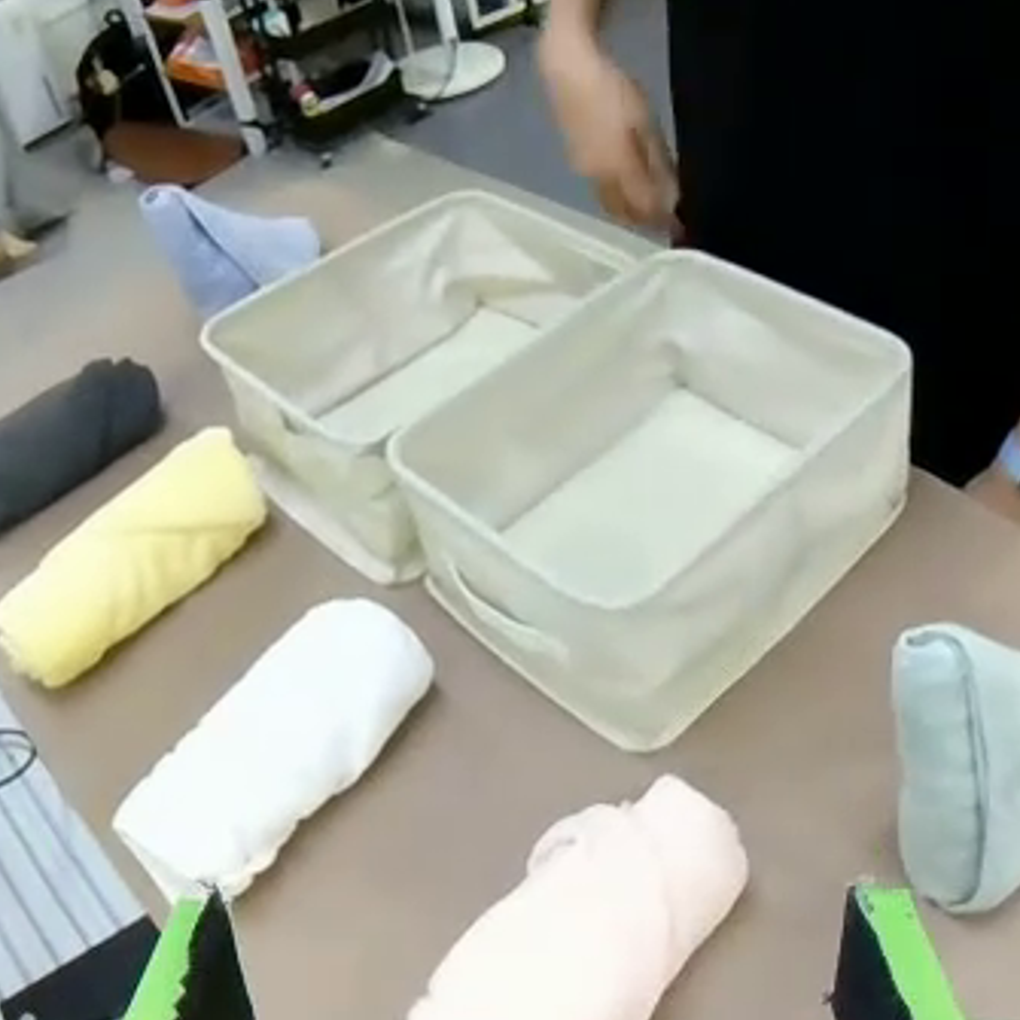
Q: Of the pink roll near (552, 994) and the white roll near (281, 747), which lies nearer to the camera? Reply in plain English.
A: Looking at the pink roll near (552, 994) and the white roll near (281, 747), the camera sits closer to the pink roll.
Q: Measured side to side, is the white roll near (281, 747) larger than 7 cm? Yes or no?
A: Yes.
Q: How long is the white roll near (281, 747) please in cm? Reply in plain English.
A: The longest measurement of the white roll near (281, 747) is around 21.4 cm.
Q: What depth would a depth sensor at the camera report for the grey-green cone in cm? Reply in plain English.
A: Along the camera's viewing axis, the grey-green cone is 48.0 cm out.
